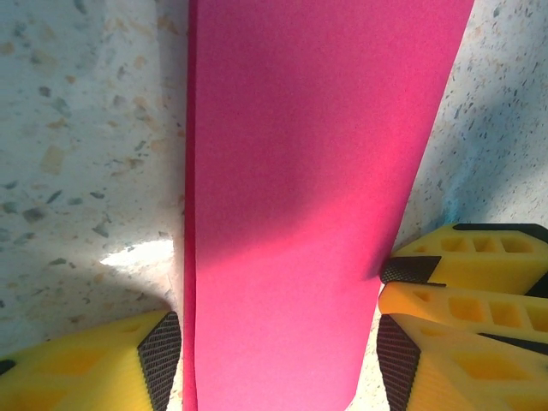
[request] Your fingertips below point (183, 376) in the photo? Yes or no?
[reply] no
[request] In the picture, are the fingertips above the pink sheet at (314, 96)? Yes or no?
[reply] no
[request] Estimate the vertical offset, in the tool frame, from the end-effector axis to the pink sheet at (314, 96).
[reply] 5.8 cm up
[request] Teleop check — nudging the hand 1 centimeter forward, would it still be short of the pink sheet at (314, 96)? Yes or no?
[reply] yes
